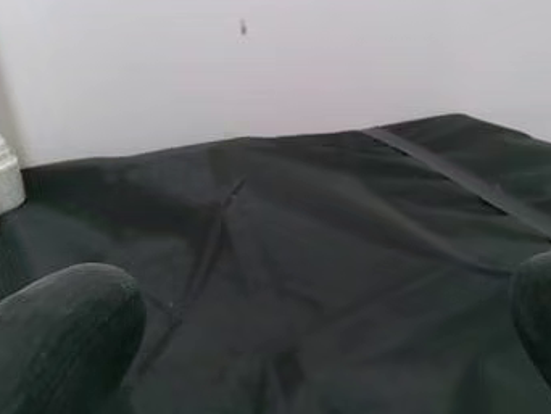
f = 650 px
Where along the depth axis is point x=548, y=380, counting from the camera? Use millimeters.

Roughly 93mm.

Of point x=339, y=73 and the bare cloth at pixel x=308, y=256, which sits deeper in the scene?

Point x=339, y=73.

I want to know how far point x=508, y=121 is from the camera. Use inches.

Roughly 25.0in.

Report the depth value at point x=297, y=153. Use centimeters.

Roughly 54.6cm.

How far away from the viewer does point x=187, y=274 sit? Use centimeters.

Roughly 34.2cm.

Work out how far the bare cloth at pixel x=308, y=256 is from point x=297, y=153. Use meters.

Roughly 0.203m.

